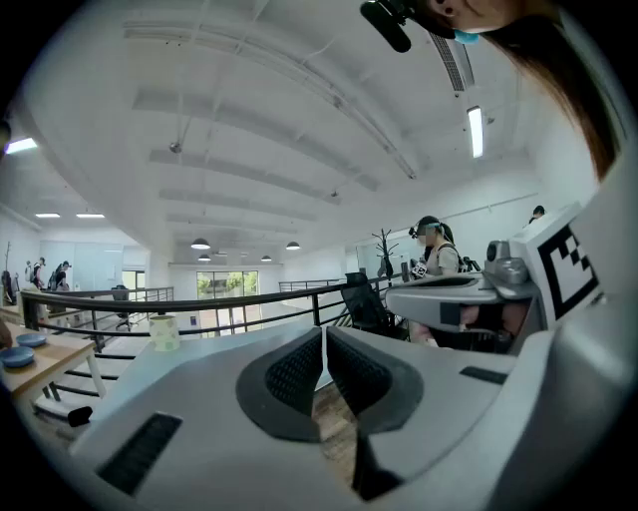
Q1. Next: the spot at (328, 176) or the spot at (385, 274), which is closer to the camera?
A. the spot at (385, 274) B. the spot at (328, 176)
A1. A. the spot at (385, 274)

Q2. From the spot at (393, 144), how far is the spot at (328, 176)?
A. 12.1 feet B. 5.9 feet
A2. B. 5.9 feet

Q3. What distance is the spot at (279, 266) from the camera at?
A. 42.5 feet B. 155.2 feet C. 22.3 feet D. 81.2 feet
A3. C. 22.3 feet

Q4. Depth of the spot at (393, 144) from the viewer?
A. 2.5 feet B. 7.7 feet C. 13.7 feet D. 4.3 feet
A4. B. 7.7 feet

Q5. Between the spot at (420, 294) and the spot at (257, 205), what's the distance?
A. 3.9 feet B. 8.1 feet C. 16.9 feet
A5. C. 16.9 feet

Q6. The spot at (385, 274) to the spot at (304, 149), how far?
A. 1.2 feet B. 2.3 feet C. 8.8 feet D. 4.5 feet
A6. C. 8.8 feet

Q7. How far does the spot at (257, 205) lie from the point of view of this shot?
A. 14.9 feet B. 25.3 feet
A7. A. 14.9 feet

